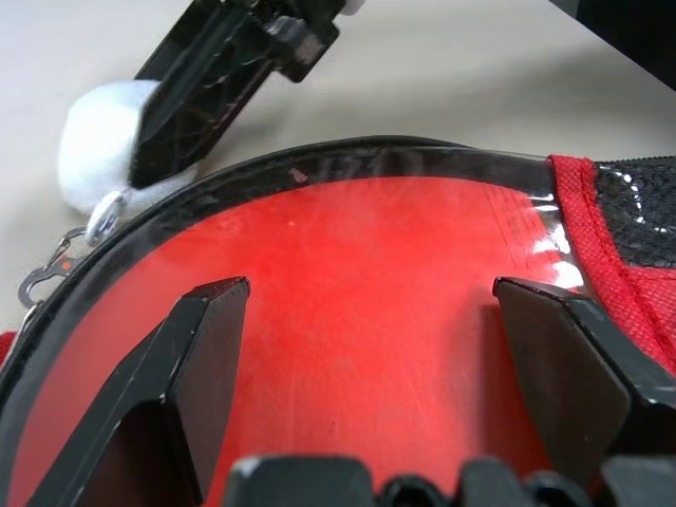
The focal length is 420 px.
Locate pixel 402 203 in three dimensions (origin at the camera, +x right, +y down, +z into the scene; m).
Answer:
(0.021, -0.017, 0.137)

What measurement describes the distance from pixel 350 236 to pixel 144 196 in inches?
2.90

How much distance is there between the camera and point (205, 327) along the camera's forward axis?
7.3 centimetres

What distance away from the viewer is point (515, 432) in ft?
0.296

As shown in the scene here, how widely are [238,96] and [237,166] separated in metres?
0.023

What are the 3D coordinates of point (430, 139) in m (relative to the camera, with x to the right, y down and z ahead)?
(0.034, -0.042, 0.152)

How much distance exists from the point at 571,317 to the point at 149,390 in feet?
0.229

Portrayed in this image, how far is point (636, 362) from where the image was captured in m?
0.063

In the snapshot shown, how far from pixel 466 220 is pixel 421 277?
2.6 cm

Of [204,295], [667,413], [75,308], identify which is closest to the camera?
[667,413]

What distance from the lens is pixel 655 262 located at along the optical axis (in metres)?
0.111

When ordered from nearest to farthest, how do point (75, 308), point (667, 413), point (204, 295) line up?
point (667, 413) → point (204, 295) → point (75, 308)

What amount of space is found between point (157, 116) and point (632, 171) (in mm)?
153

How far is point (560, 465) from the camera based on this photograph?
0.077 metres

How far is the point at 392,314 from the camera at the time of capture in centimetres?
11.2

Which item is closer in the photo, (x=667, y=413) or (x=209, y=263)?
(x=667, y=413)

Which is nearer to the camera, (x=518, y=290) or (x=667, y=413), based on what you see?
(x=667, y=413)

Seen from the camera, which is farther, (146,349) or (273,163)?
(273,163)

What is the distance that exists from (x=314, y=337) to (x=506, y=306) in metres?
0.049

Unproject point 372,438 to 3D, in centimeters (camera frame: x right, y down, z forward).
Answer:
(0.8, 4.2, 9.3)

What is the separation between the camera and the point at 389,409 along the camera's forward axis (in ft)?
0.317

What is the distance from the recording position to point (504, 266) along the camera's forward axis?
118 millimetres

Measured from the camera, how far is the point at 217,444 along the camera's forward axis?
0.075m
